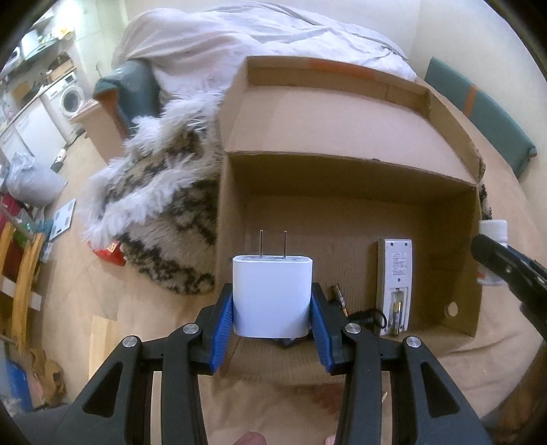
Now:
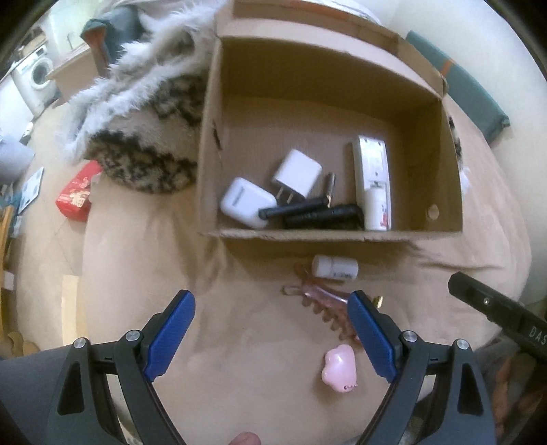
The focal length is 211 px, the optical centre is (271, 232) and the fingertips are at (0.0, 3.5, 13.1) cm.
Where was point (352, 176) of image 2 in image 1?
[375, 280]
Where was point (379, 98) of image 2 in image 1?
[409, 192]
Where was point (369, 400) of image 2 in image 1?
out of view
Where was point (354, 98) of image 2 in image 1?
[381, 192]
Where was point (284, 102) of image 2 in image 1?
[307, 199]
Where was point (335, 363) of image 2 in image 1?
out of view
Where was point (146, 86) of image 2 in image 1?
[159, 193]
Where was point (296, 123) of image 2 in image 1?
[320, 226]
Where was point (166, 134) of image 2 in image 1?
[186, 248]
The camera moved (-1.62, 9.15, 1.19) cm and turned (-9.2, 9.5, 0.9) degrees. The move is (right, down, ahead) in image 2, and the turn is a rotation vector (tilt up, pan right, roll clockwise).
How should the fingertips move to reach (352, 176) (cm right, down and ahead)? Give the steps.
Same point in image 1: (375, 280)
Lens distortion: too large to triangulate
Depth by eye ≈ 25.4 cm
Right of the camera ≈ 10.6 cm
Down from the camera ≈ -7.3 cm
Offset = (right, down, depth) − fingertips = (10.6, -7.3, 25.4) − (0.0, 3.5, 13.1) = (10.6, -10.8, 12.3) cm
If I closed now, would that point be between the fingertips? no
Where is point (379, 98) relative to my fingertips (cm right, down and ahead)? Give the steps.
Same point in image 1: (409, 192)
Lens distortion: too large to triangulate
Depth by eye ≈ 21.2 cm
Right of the camera ≈ 14.3 cm
Down from the camera ≈ -17.8 cm
Offset = (right, down, depth) − fingertips = (14.3, -17.8, 21.2) − (0.0, 3.5, 13.1) = (14.3, -21.3, 8.1) cm
If I closed now, would that point be between the fingertips? no
